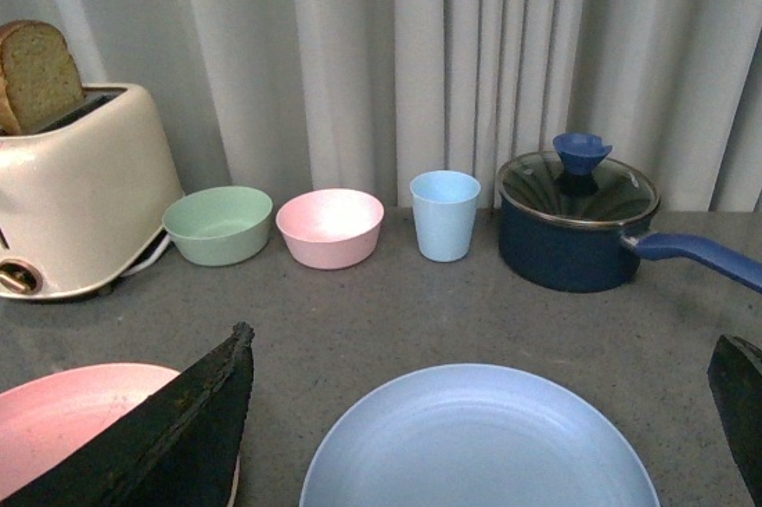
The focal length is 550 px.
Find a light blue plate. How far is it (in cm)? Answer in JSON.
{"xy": [481, 470], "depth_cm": 38.3}
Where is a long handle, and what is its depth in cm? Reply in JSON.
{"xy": [737, 269], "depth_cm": 44.5}
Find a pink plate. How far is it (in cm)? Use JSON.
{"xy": [60, 420], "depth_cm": 39.9}
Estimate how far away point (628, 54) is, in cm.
61.5
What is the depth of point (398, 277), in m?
0.583
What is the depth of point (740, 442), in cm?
9.1
